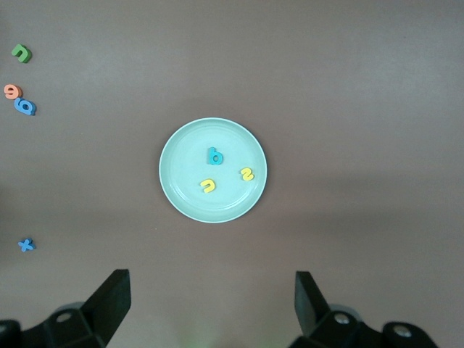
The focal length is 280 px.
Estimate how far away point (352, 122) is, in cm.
52.1
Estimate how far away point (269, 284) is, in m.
0.599
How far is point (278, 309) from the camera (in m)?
0.613
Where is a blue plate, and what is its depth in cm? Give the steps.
Pixel: (189, 162)
Edges: (175, 132), (250, 208)
Size in pixels = sqrt((250 - 175)**2 + (208 - 132)**2) = 107 px
True size ~ 19.8 cm
Distance from the camera = focal length * true size / size in pixels = 280 * 19.8 / 107 = 51.8 cm
